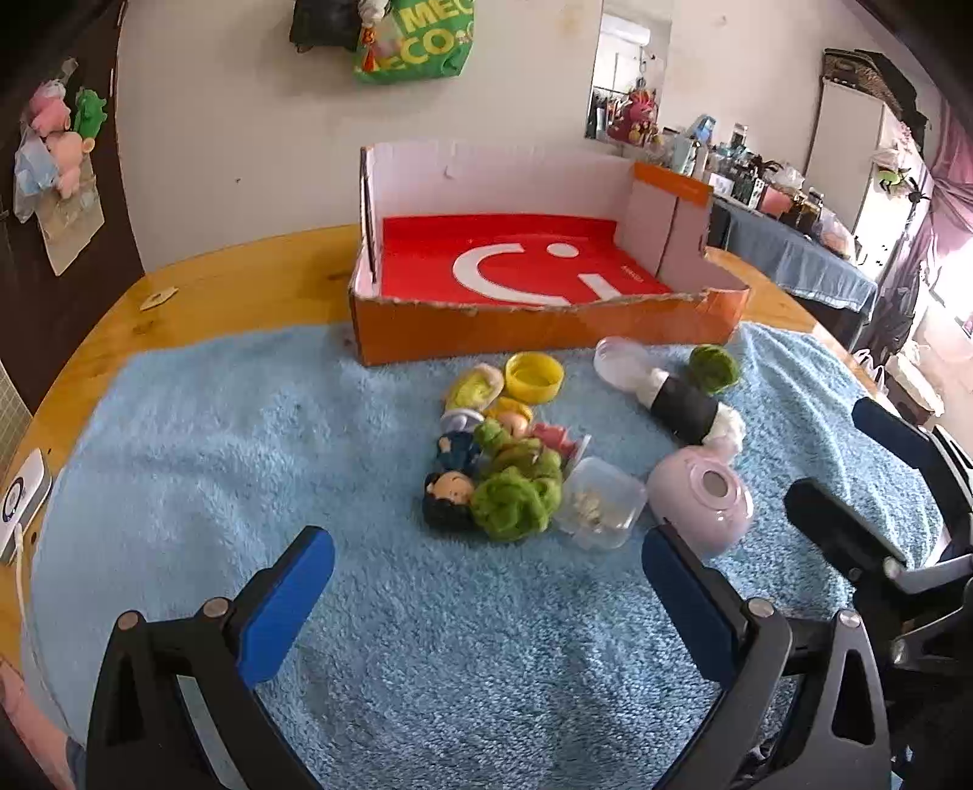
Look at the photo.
the yellow cap physical width: 3.3 centimetres.
which nearer the orange cardboard box vs the blue towel: The blue towel.
dist the wooden table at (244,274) to the yellow cap at (534,377): 35.4 centimetres.
